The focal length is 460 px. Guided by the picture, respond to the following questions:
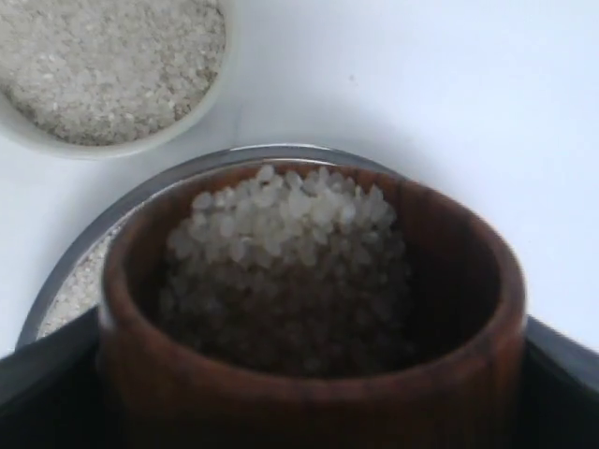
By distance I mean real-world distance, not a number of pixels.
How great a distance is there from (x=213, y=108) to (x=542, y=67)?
19.5cm

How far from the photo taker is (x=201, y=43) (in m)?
0.210

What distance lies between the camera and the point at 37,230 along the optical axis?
23.2 centimetres

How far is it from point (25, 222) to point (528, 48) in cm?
29.5

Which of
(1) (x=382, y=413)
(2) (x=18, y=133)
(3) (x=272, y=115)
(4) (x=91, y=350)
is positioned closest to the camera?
(1) (x=382, y=413)

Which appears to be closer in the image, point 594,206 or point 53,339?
point 53,339

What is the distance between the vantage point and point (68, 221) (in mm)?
233

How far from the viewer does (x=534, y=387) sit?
7.9 centimetres

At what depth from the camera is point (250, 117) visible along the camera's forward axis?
0.831 feet

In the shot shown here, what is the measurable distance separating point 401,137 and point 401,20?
0.233 ft

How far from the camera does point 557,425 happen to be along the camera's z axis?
0.248ft

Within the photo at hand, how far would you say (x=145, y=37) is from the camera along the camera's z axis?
210mm

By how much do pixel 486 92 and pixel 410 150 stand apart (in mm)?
59

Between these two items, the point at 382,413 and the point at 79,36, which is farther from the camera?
the point at 79,36

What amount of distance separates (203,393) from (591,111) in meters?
0.296

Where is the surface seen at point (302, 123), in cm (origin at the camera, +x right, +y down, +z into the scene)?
(0.2, -4.6, 25.6)

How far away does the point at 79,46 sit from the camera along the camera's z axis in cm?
20.9

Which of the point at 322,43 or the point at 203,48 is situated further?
the point at 322,43

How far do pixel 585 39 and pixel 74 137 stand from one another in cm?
29.3

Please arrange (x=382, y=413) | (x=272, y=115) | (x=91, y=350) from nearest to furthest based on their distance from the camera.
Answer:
(x=382, y=413)
(x=91, y=350)
(x=272, y=115)

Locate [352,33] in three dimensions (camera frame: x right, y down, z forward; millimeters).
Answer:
(31, -100, 267)

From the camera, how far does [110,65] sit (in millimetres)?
209

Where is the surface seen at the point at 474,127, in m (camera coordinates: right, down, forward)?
(0.101, -0.045, 0.266)
